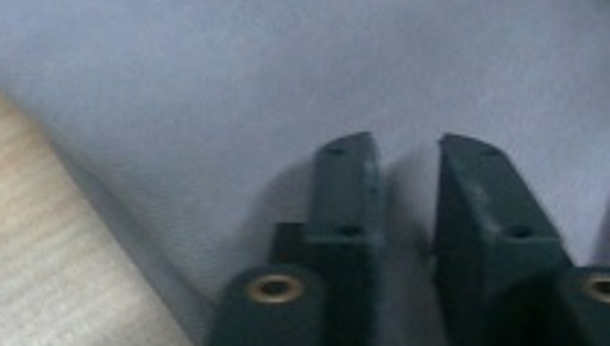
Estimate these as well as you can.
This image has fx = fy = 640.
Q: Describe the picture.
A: Two dark gripper fingers point toward a smooth grey sheet of fabric-like material lying on a light wooden surface.
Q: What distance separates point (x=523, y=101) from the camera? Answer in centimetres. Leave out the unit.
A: 10.9
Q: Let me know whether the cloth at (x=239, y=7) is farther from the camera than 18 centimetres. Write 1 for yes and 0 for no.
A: 0
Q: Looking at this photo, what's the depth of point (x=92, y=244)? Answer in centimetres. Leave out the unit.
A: 10.9
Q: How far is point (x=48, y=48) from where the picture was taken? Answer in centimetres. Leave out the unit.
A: 11.1
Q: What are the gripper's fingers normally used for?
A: Grasping and holding objects
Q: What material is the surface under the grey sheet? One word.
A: Wood
